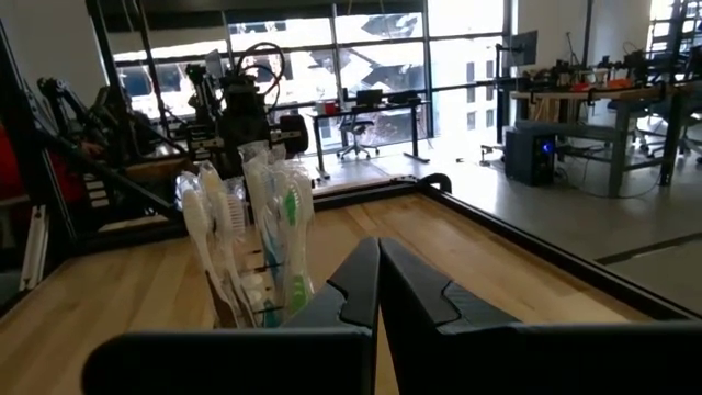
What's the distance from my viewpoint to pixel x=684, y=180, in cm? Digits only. 298
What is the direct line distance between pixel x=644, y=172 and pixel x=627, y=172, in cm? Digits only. 13
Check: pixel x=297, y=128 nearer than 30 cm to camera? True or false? false
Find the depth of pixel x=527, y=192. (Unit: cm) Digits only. 308
